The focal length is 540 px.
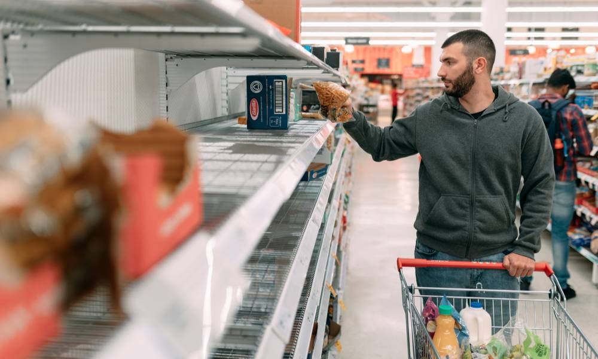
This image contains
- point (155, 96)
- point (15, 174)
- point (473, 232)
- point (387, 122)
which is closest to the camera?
point (15, 174)

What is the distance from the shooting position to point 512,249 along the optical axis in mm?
2490

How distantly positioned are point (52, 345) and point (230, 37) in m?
0.67

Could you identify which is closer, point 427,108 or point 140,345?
point 140,345

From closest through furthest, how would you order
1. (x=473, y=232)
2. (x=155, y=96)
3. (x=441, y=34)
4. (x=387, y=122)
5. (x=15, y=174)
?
(x=15, y=174) < (x=155, y=96) < (x=473, y=232) < (x=441, y=34) < (x=387, y=122)

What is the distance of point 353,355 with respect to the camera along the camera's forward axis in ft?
11.4

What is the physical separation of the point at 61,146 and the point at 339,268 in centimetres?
369

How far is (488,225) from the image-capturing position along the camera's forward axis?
2.44 meters

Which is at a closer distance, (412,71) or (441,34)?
(441,34)

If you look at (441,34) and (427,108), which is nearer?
(427,108)

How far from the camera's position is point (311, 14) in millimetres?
17891

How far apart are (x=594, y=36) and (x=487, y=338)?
69.7 ft

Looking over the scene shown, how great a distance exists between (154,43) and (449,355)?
1.42 meters

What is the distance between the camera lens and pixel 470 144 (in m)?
2.46

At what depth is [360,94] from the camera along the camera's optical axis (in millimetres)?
15719

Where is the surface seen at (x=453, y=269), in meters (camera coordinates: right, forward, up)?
(0.71, 2.44, -0.41)

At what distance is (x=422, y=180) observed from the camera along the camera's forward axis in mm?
2639

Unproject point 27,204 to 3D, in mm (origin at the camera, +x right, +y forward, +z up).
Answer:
(-220, 434, -20)

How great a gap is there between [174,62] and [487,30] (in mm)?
11723

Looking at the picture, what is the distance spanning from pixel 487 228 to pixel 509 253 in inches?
6.0

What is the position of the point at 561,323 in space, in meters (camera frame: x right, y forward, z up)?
(0.99, 2.02, -0.54)

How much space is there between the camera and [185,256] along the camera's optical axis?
607 millimetres

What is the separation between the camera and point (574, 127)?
4406 mm
